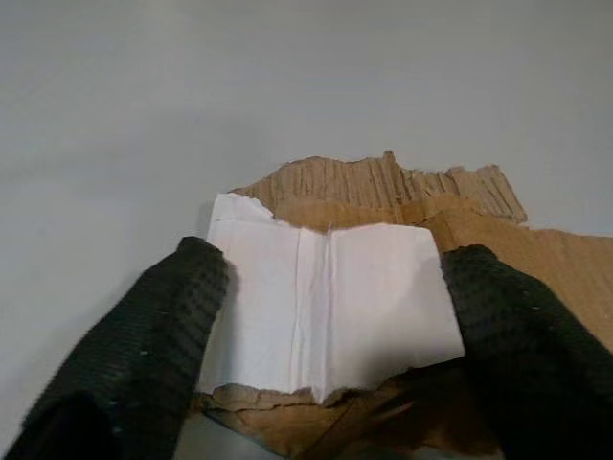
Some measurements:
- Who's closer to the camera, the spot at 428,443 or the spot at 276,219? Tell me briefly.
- The spot at 428,443 is closer to the camera.
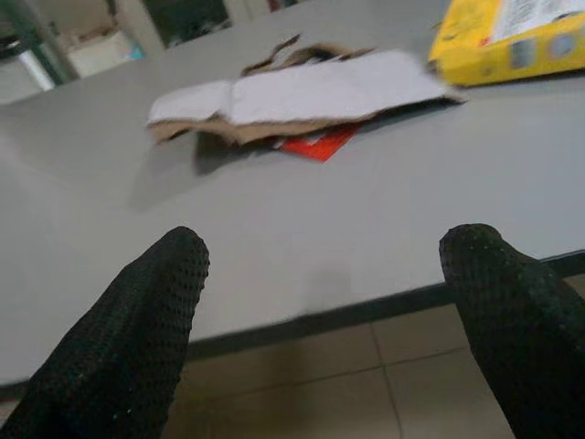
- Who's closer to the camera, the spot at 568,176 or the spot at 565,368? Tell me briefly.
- The spot at 565,368 is closer to the camera.
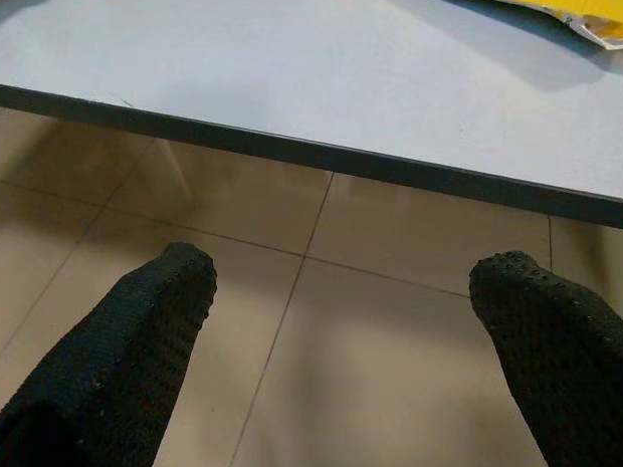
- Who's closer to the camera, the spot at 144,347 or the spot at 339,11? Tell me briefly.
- The spot at 144,347 is closer to the camera.
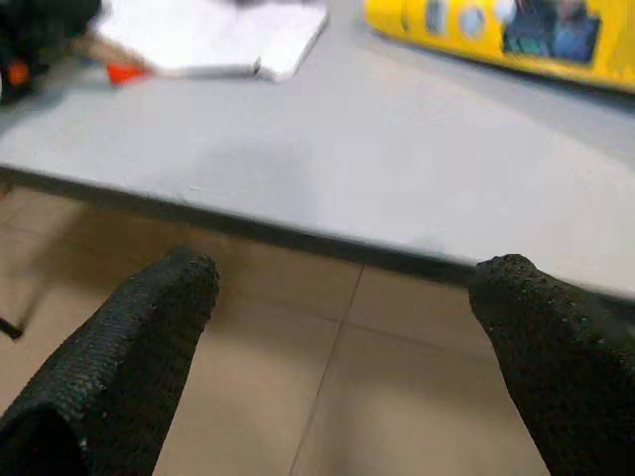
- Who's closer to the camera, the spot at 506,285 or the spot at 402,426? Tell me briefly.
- The spot at 506,285 is closer to the camera.
